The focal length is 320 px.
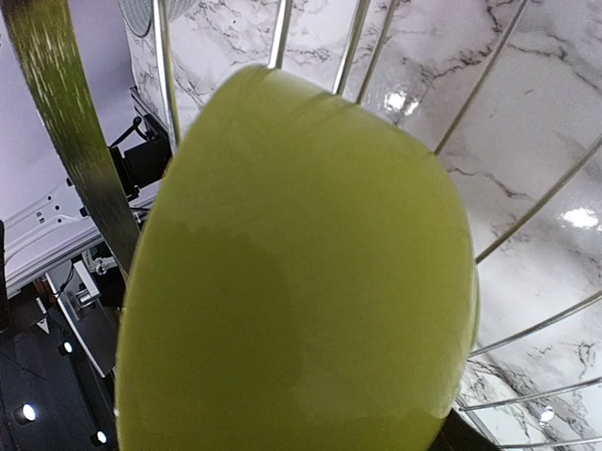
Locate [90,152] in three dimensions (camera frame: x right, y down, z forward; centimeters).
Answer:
(-5.4, -1.9, 7.4)

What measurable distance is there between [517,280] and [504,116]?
0.205 ft

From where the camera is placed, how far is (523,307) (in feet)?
0.34

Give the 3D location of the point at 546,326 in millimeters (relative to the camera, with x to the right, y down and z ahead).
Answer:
(100, 41, 97)

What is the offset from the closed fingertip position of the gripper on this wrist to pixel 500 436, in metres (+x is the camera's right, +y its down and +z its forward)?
(0.125, 0.079, 0.046)

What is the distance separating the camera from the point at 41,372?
3.21m

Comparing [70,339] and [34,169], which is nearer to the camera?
[34,169]

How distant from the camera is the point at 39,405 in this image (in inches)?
115.31

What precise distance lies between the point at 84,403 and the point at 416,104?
17.018 feet

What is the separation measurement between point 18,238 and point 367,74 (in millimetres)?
465

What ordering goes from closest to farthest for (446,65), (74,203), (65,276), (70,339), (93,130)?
(93,130) → (446,65) → (74,203) → (65,276) → (70,339)

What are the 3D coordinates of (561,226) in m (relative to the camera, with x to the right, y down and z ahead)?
(0.087, 0.001, 0.081)

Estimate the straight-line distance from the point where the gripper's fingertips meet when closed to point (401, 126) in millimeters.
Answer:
102

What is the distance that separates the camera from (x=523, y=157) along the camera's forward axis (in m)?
0.08

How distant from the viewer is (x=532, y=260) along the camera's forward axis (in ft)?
0.31

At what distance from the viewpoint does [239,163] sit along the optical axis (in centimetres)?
5.1

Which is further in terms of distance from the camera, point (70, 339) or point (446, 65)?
point (70, 339)

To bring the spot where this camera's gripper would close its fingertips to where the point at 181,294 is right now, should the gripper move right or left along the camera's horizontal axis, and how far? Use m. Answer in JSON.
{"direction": "left", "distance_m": 0.019}

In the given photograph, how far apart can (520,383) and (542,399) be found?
0.01 meters

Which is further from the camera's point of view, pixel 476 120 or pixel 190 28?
pixel 190 28

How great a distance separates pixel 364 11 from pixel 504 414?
210 mm

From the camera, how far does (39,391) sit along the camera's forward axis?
303.9 cm

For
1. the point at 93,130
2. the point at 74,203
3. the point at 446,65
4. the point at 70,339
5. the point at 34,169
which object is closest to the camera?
the point at 93,130

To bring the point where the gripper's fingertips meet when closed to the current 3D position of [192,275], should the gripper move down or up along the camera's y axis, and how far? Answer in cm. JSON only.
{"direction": "up", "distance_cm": 4.3}

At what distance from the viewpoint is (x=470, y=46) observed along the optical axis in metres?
0.08

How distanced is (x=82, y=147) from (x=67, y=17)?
0.04 m

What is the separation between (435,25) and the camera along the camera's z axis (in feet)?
0.28
